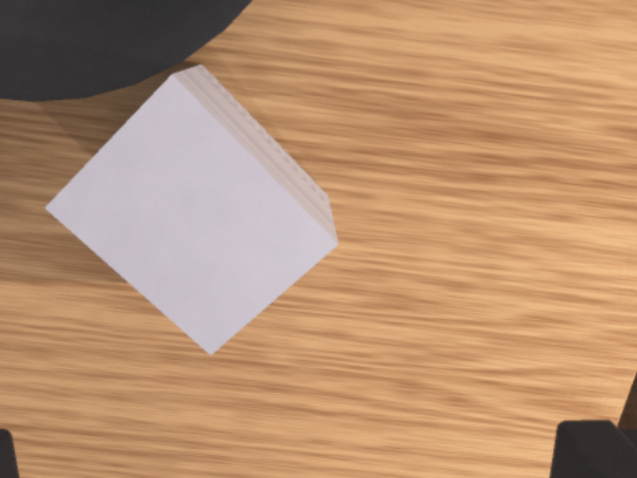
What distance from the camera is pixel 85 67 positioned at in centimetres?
17.2

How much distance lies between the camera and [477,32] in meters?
0.19

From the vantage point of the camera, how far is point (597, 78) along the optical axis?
0.655 feet

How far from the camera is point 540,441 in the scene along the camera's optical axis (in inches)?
9.74

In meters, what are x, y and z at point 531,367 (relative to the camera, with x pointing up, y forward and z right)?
(-0.050, 0.235, 0.083)

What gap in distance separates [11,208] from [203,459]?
0.13 meters

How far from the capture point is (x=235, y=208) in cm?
15.6

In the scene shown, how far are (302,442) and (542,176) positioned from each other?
0.14 metres

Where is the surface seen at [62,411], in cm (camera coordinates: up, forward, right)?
(-7.0, 23.4, -10.4)

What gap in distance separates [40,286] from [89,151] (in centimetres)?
5.6

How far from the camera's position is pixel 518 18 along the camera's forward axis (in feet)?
0.63

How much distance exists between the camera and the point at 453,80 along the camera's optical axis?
198 mm

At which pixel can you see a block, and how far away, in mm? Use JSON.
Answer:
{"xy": [199, 209], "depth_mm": 156}

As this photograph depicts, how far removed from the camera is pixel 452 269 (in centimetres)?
22.0
